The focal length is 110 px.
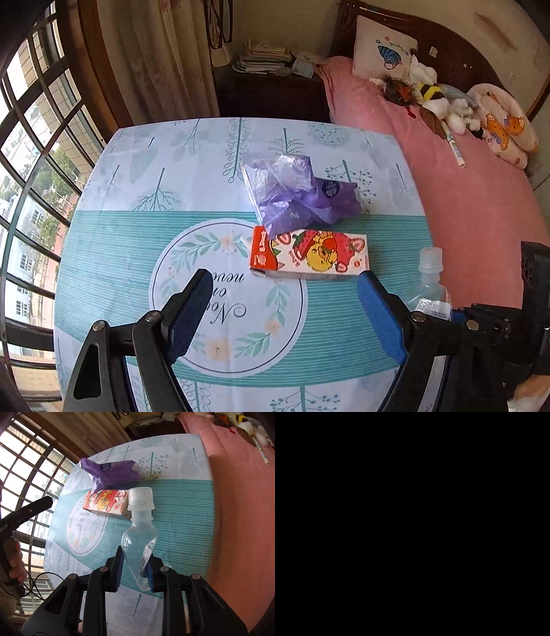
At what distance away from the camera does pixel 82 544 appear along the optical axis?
0.27 meters

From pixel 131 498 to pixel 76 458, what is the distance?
93.4 centimetres

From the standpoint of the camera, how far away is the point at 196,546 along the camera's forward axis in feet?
0.50

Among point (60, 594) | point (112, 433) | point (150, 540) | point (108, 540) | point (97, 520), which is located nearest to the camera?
point (60, 594)

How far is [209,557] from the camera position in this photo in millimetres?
135

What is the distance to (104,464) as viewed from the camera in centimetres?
20.1

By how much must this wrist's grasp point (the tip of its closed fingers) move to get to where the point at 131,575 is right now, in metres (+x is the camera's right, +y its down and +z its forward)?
(-0.008, 0.072, 0.055)

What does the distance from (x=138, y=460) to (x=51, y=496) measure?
775 mm

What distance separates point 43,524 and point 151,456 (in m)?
0.86

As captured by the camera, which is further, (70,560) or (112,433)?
(112,433)

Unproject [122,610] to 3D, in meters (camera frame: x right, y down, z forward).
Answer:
(-0.027, 0.195, 0.164)

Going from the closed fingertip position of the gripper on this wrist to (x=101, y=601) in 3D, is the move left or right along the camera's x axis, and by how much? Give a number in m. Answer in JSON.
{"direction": "left", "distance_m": 0.020}

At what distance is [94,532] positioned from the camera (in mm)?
260

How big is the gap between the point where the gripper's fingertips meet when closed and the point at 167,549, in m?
0.07

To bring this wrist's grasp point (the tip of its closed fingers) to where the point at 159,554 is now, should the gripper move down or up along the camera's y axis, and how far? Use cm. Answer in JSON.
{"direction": "down", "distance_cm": 2.4}

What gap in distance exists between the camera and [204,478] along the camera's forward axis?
0.571ft

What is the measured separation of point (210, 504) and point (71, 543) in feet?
1.28

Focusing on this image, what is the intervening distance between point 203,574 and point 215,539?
0.06m

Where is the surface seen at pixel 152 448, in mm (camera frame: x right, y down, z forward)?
(55, -218, 265)

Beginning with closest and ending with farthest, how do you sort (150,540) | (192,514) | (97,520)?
(150,540), (192,514), (97,520)

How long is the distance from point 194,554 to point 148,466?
22.9cm

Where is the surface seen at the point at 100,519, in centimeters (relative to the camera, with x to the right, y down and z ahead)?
(-8.8, -0.1, 26.2)

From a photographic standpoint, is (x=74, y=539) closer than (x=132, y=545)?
No

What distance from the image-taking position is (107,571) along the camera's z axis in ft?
0.24

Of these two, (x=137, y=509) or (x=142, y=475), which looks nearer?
(x=137, y=509)

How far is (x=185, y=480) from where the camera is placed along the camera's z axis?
19.3cm

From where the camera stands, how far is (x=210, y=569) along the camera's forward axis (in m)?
0.13
